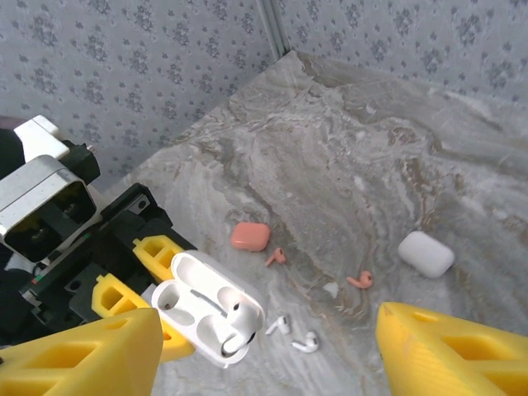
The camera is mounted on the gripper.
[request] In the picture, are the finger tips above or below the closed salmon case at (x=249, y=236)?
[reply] In the picture, the finger tips are below the closed salmon case at (x=249, y=236).
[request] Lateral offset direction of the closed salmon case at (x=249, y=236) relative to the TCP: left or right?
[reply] Left, as far as I can tell.
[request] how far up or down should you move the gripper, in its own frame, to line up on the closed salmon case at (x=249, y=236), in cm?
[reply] Move 19cm down.
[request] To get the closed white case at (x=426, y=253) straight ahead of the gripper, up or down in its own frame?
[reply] Go down.
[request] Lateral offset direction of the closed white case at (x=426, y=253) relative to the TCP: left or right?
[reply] Right, as far as I can tell.
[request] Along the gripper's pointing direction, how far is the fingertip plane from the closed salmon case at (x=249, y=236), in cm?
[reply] 34cm more.
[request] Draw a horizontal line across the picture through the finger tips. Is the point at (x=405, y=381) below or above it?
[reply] In the picture, the point at (x=405, y=381) is below the finger tips.
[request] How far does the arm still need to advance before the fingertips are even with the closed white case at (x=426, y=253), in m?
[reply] About 0.25m.
